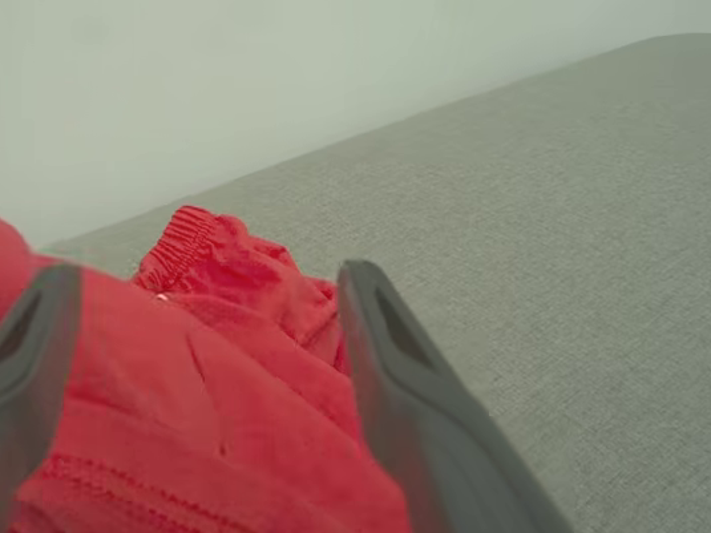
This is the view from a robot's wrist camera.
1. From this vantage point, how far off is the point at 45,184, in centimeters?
46.7
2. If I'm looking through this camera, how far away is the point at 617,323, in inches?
13.0
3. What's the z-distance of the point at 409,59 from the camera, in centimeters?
63.4
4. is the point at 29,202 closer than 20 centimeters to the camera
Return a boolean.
False
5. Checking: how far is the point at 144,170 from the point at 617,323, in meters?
0.362
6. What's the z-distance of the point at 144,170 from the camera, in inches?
20.3
